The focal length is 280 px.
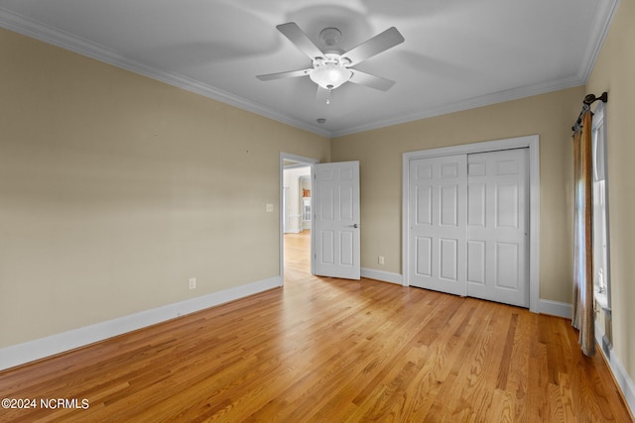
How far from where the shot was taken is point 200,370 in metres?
2.16

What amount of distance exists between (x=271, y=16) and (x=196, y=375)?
2794 mm

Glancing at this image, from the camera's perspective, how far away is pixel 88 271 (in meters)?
2.55

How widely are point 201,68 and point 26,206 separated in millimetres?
1989

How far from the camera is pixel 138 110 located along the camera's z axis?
288 cm

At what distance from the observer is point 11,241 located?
7.15 ft

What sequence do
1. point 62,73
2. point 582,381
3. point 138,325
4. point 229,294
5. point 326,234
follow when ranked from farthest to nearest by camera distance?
point 326,234, point 229,294, point 138,325, point 62,73, point 582,381

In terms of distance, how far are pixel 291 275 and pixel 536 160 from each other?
396 centimetres

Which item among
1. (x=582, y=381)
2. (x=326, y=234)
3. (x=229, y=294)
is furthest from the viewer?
(x=326, y=234)

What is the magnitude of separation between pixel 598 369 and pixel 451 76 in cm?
295

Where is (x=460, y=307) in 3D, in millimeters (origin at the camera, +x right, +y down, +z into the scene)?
(1792, 1203, 3473)

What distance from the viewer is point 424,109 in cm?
407

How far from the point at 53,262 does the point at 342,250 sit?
3676 millimetres

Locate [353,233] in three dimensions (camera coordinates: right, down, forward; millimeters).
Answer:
(622, 375, 4773)

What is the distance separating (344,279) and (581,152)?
344 cm

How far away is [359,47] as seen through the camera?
77.1 inches

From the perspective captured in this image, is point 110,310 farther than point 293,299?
No

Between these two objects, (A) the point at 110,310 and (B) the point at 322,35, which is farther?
(A) the point at 110,310

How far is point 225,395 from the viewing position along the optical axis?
1.88m

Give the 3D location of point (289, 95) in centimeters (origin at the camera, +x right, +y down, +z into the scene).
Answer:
(-37, -151, 362)

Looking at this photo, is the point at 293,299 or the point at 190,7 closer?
the point at 190,7

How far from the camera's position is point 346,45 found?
246 centimetres

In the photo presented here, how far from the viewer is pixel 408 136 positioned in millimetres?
4371
